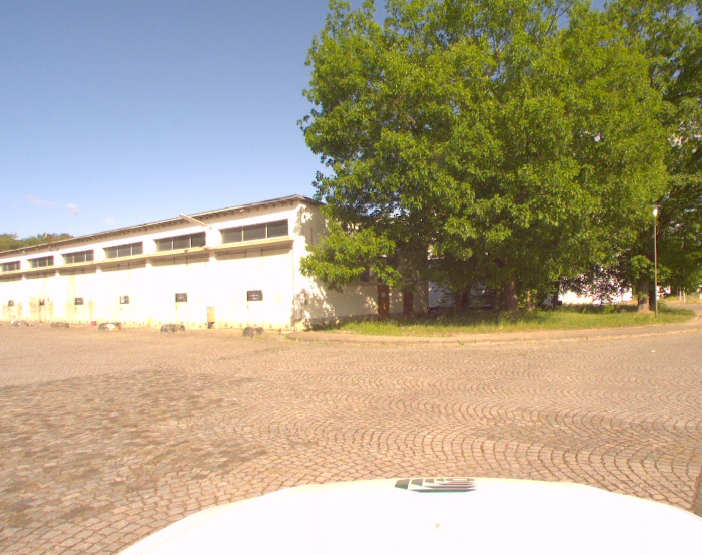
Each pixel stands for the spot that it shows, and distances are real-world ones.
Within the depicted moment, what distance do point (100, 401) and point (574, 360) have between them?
9116 mm

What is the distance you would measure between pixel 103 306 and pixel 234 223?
13822mm

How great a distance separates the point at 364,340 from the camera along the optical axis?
54.9ft

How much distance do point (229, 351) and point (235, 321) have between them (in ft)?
30.4

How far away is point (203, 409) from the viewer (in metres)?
7.17

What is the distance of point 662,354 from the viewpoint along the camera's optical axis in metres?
10.7

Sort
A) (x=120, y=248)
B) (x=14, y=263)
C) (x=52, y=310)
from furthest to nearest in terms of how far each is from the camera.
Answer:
1. (x=14, y=263)
2. (x=52, y=310)
3. (x=120, y=248)

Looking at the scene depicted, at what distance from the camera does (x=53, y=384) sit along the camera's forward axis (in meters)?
10.0

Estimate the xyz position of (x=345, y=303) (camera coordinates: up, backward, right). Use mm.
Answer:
(-1196, -22943, -86)

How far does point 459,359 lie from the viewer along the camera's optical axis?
11.3 m

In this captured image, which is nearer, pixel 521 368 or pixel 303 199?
pixel 521 368

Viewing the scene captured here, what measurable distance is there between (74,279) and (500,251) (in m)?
30.0

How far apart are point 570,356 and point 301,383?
6.49 m

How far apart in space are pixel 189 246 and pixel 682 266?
3079 cm

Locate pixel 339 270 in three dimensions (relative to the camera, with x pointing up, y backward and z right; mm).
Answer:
(219, -17616, -266)

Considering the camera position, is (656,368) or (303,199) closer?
(656,368)

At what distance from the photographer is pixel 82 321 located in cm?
3496

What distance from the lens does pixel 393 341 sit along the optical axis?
16239mm

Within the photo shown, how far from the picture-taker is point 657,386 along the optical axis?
23.1ft

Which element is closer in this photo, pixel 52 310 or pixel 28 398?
pixel 28 398

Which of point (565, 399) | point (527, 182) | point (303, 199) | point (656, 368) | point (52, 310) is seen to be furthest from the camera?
point (52, 310)

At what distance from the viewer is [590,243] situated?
51.2ft

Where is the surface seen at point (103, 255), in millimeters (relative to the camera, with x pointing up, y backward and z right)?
(1283, -33251, -14921)
